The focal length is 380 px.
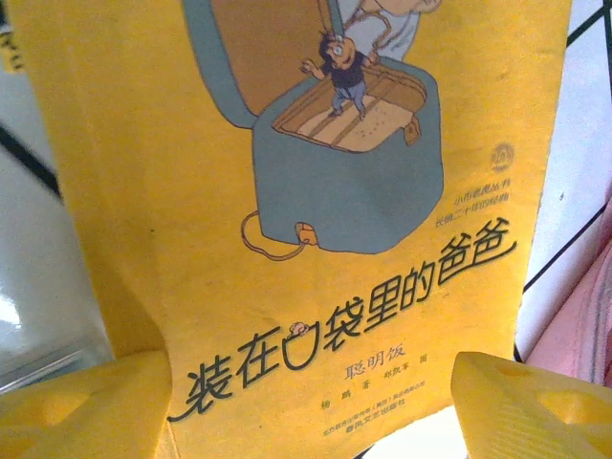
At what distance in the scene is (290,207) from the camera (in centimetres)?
10.1

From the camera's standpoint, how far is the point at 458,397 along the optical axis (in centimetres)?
9.1

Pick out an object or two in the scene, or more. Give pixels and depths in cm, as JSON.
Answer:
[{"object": "book", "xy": [287, 191], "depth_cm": 10.0}]

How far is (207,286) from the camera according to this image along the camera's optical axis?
0.322 feet

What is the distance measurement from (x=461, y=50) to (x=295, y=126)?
5.6 centimetres

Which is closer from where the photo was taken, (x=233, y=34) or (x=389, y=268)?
(x=233, y=34)

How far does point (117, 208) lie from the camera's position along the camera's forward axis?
84 millimetres

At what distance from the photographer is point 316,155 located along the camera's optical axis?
0.10 m

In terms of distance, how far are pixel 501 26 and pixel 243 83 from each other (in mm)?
82

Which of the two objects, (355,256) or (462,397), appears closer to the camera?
(462,397)

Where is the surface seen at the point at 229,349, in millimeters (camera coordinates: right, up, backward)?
(-21, -33, -107)

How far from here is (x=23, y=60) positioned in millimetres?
71

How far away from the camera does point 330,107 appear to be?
0.320 feet

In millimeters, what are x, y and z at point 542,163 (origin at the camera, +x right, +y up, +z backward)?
(90, 26, -142)

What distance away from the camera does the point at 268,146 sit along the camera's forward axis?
0.09 meters

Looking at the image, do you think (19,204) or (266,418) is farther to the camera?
(266,418)

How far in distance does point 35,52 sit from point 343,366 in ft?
0.39
